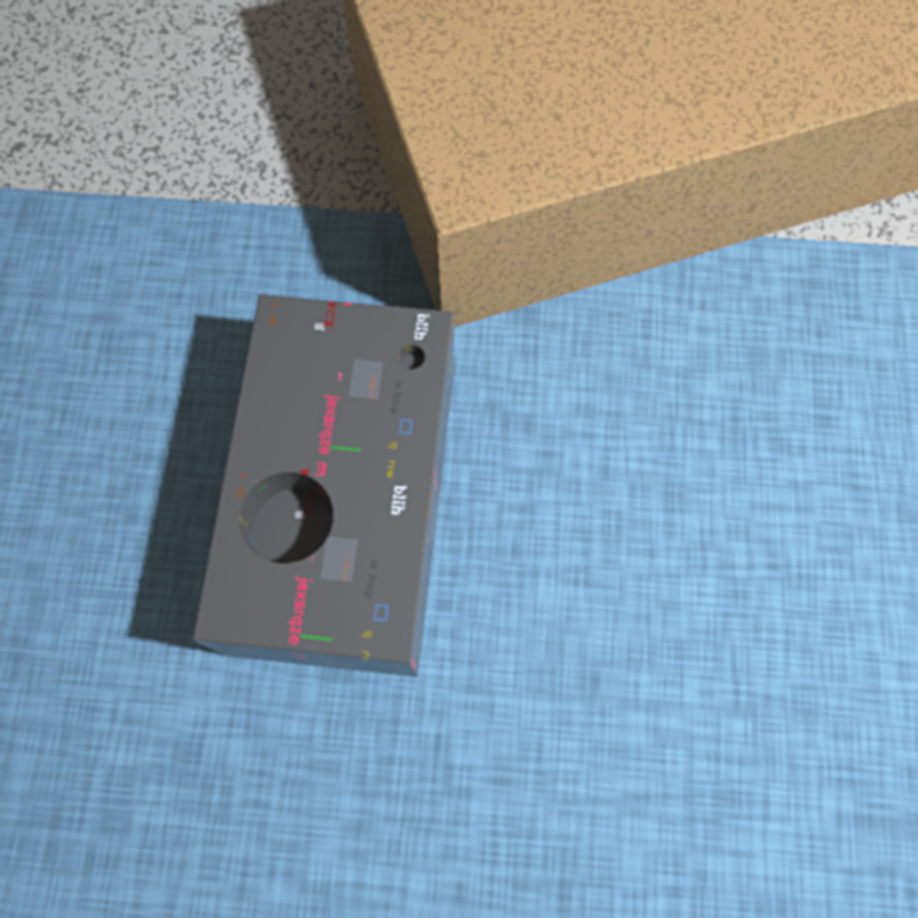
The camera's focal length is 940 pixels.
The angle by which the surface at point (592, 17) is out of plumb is 90°.
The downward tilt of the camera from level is 72°.
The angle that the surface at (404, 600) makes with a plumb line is 90°.
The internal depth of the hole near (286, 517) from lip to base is 1.6 centimetres.
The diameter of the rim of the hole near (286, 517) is 2.5 centimetres.
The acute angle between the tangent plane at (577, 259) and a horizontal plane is 90°.
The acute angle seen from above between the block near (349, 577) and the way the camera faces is 7°.
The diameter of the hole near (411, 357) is 0.8 centimetres.
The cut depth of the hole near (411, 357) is 0.6 centimetres.
